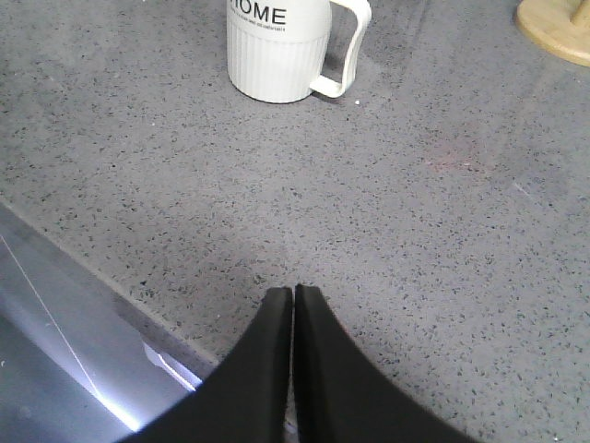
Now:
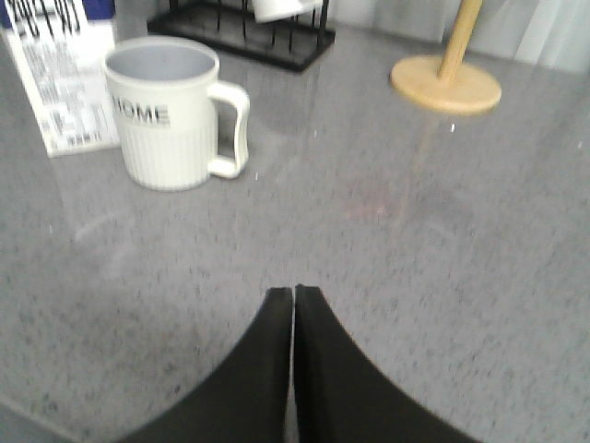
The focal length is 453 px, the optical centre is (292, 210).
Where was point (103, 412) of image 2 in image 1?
[195, 307]
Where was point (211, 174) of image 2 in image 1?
[313, 91]
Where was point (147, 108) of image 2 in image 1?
[266, 4]
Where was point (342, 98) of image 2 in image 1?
[458, 28]
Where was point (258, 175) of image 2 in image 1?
[360, 101]
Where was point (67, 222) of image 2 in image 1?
[168, 118]
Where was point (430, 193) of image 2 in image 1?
[544, 150]
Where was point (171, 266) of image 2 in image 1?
[266, 180]
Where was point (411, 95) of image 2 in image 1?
[537, 37]
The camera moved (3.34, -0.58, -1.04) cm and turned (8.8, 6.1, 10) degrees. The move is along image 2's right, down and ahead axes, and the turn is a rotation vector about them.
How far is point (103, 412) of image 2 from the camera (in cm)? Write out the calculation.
Match in image 1: (195, 307)
Lens distortion: small
Corrected for the turn = (195, 307) rotated by (-8.8, -6.1, -10) degrees = (163, 408)
Parallax in x = 163 - 103 = 60 px
Pixels from centre = 163 - 292 = -129 px
Depth = (focal length · move right - pixels from centre · move ahead) / parallax = (453 · 3.34 - (-129) · (-1.04)) / 60 = (1513.02 - 134.16) / 60 = 1378.86 / 60 = 23.0 cm
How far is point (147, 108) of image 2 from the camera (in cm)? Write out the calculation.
Match in image 1: (266, 4)
Lens distortion: small
Corrected for the turn = (266, 4) rotated by (-8.8, -6.1, -10) degrees = (192, 92)
Parallax in x = 192 - 147 = 45 px
Pixels from centre = 192 - 292 = -100 px
Depth = (focal length · move right - pixels from centre · move ahead) / parallax = (453 · 3.34 - (-100) · (-1.04)) / 45 = (1513.02 - 104) / 45 = 1409.02 / 45 = 31.3 cm
